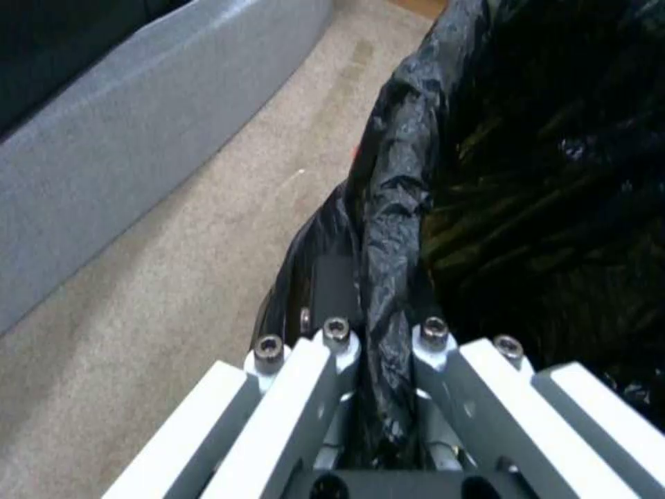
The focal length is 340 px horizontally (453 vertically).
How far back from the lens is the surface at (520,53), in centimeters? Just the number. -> 15.8
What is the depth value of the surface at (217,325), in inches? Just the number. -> 17.8
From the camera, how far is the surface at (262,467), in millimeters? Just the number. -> 59
